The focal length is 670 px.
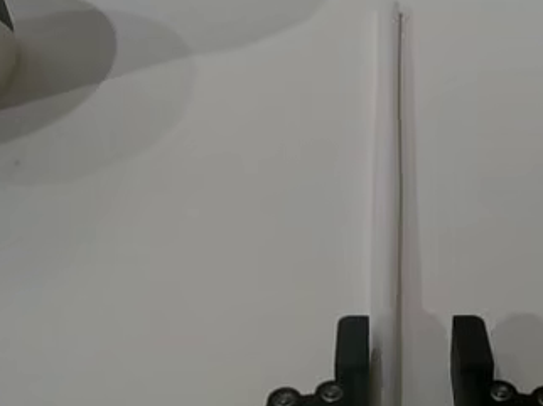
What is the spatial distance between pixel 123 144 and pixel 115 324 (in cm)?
6.9

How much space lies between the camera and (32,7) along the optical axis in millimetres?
292

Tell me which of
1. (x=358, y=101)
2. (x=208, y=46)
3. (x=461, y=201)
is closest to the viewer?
(x=461, y=201)

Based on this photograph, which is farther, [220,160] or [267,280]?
[220,160]

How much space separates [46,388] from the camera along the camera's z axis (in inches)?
7.59

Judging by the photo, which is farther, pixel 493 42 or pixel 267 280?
pixel 493 42

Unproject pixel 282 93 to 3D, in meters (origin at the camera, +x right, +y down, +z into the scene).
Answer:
(0.004, -0.040, 0.246)

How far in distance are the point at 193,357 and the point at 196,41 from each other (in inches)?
5.20

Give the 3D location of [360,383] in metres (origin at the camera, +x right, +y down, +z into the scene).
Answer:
(0.021, 0.043, 0.155)

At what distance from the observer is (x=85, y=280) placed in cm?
21.3

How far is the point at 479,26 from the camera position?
25.2cm

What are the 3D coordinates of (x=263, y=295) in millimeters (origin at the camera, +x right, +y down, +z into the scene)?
(-2, 28, 199)

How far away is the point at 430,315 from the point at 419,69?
0.101 meters

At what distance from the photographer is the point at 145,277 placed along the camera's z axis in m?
0.210

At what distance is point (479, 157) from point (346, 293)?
0.069 m

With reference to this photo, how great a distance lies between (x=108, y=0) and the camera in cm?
28.8

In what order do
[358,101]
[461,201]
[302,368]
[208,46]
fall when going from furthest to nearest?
1. [208,46]
2. [358,101]
3. [461,201]
4. [302,368]

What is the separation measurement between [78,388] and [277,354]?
2.17 inches

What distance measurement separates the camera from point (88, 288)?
8.28 inches

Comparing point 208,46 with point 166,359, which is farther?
point 208,46

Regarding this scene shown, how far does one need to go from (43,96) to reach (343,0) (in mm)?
122

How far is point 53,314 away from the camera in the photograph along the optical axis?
0.679 feet

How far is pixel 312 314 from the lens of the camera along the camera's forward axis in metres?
0.193
